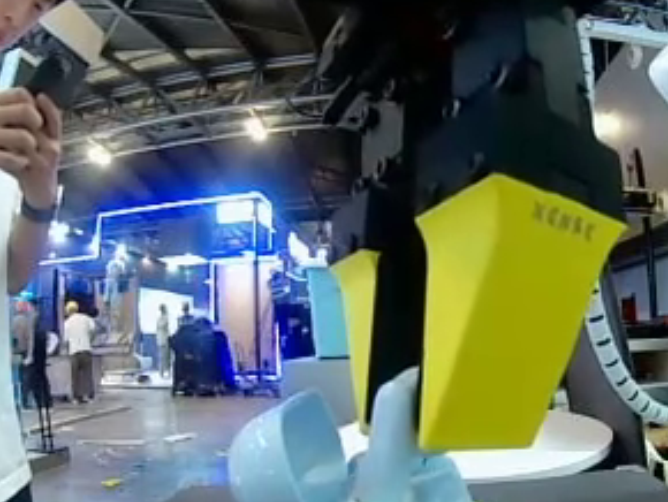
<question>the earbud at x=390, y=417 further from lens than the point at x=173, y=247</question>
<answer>No</answer>
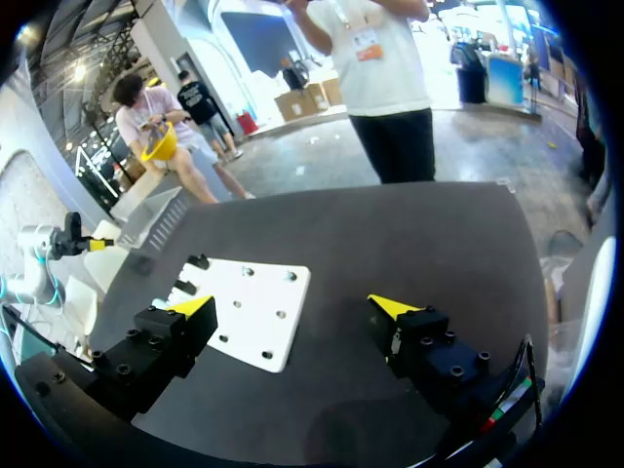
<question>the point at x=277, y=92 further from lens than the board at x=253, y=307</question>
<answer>Yes</answer>
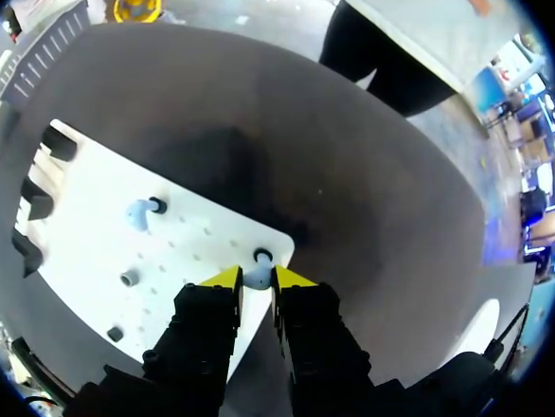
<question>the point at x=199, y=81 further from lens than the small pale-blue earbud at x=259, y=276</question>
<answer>Yes</answer>
